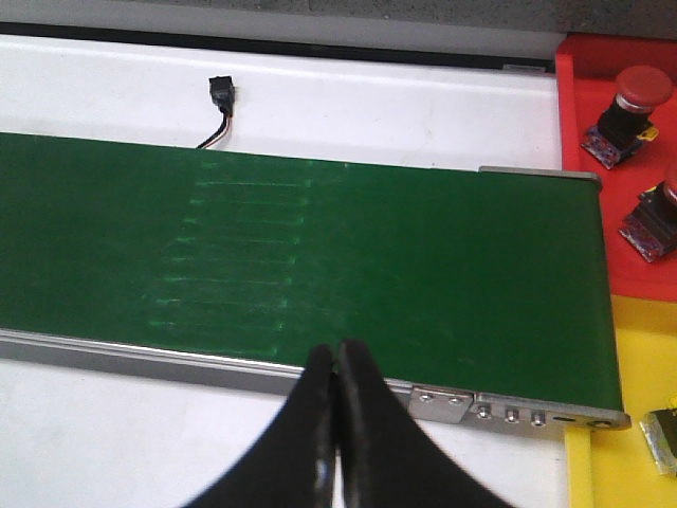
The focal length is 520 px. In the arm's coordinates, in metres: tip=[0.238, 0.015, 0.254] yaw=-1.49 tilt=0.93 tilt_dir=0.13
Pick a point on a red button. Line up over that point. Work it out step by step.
Red button: pixel (645, 85)
Going straight down, the gripper lands at: (372, 491)
Error right in the picture ≈ 0.202 m
Error up in the picture ≈ 0.253 m
Picture right, in the arm's axes = (cos(yaw), sin(yaw)) = (cos(-1.49), sin(-1.49)) = (0.081, -0.997)
Picture up, in the arm's axes = (-sin(yaw), cos(yaw)) = (0.997, 0.081)
Move = error right × picture right + error up × picture up = 0.202 × (0.081, -0.997) + 0.253 × (0.997, 0.081) = (0.269, -0.181) m
Goal = tip + move = (0.238, 0.015) + (0.269, -0.181) = (0.507, -0.166) m
Distance to move = √(0.269² + (-0.181)²) = 0.324 m
Already lined up (within 0.02 m)? 0.324 ≥ 0.02, so no
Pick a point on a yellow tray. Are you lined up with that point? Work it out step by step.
Yellow tray: pixel (611, 468)
Going straight down, the gripper lands at: (372, 491)
Error right in the picture ≈ 0.143 m
Error up in the picture ≈ 0.019 m
Picture right, in the arm's axes = (cos(yaw), sin(yaw)) = (cos(-1.49), sin(-1.49)) = (0.081, -0.997)
Picture up, in the arm's axes = (-sin(yaw), cos(yaw)) = (0.997, 0.081)
Move = error right × picture right + error up × picture up = 0.143 × (0.081, -0.997) + 0.019 × (0.997, 0.081) = (0.031, -0.141) m
Goal = tip + move = (0.238, 0.015) + (0.031, -0.141) = (0.269, -0.126) m
Distance to move = √(0.031² + (-0.141)²) = 0.144 m
Lined up (within 0.02 m)? 0.144 ≥ 0.02, so no
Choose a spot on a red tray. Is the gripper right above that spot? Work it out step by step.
Red tray: pixel (588, 60)
Going straight down, the gripper lands at: (372, 491)
Error right in the picture ≈ 0.201 m
Error up in the picture ≈ 0.341 m
Picture right, in the arm's axes = (cos(yaw), sin(yaw)) = (cos(-1.49), sin(-1.49)) = (0.081, -0.997)
Picture up, in the arm's axes = (-sin(yaw), cos(yaw)) = (0.997, 0.081)
Move = error right × picture right + error up × picture up = 0.201 × (0.081, -0.997) + 0.341 × (0.997, 0.081) = (0.356, -0.173) m
Goal = tip + move = (0.238, 0.015) + (0.356, -0.173) = (0.594, -0.158) m
Distance to move = √(0.356² + (-0.173)²) = 0.396 m
Lined up (within 0.02 m)? 0.396 ≥ 0.02, so no
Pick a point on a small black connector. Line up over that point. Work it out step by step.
Small black connector: pixel (222, 90)
Going straight down, the gripper lands at: (372, 491)
Error right in the picture ≈ -0.123 m
Error up in the picture ≈ 0.339 m
Picture right, in the arm's axes = (cos(yaw), sin(yaw)) = (cos(-1.49), sin(-1.49)) = (0.081, -0.997)
Picture up, in the arm's axes = (-sin(yaw), cos(yaw)) = (0.997, 0.081)
Move = error right × picture right + error up × picture up = -0.123 × (0.081, -0.997) + 0.339 × (0.997, 0.081) = (0.328, 0.150) m
Goal = tip + move = (0.238, 0.015) + (0.328, 0.150) = (0.566, 0.165) m
Distance to move = √(0.328² + 0.150²) = 0.361 m
Already lined up (within 0.02 m)? 0.361 ≥ 0.02, so no
